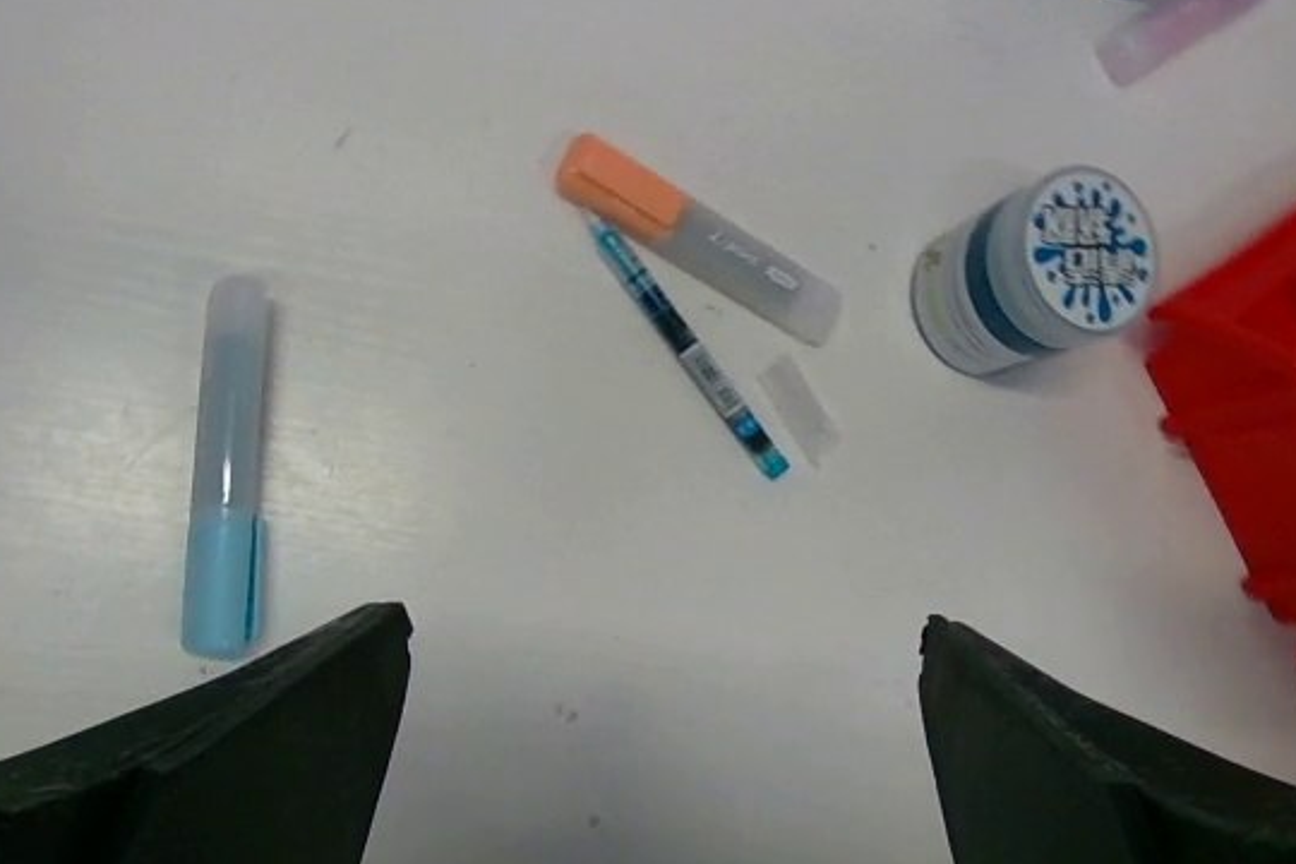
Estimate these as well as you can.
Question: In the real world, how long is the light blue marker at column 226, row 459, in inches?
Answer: 4.6

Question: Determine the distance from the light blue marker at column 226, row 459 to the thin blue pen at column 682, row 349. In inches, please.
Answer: 6.3

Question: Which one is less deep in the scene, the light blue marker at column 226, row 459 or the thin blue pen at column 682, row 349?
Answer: light blue marker

